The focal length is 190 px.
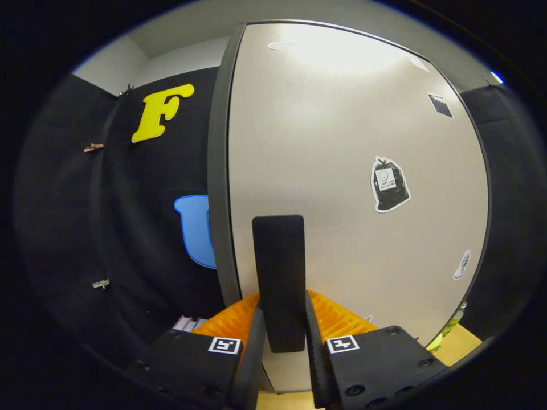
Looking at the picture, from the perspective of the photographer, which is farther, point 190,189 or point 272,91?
point 190,189

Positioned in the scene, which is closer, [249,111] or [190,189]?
[249,111]

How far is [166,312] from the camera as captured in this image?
58.4cm

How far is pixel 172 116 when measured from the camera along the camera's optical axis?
1.943 feet

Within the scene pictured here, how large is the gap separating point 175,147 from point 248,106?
574mm

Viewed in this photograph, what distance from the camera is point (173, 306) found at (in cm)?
59.3

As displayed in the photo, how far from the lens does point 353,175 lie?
174 mm

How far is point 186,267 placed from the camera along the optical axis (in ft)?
1.996

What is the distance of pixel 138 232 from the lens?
0.586 metres

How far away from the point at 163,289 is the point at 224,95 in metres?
0.786

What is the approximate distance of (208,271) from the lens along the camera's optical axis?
0.614 m

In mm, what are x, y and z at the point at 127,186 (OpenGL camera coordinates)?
(-597, 94, -585)

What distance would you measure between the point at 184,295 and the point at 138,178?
563 mm

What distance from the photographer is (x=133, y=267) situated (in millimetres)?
574

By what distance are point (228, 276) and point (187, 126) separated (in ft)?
2.198

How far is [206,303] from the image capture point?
0.608m

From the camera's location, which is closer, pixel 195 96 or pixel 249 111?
pixel 249 111

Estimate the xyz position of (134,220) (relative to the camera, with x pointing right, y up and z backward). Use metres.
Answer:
(-0.550, -0.060, -0.586)

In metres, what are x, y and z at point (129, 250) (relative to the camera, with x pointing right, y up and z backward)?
(-0.596, -0.201, -0.575)

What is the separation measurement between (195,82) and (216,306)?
1.074m

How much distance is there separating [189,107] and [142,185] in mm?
394
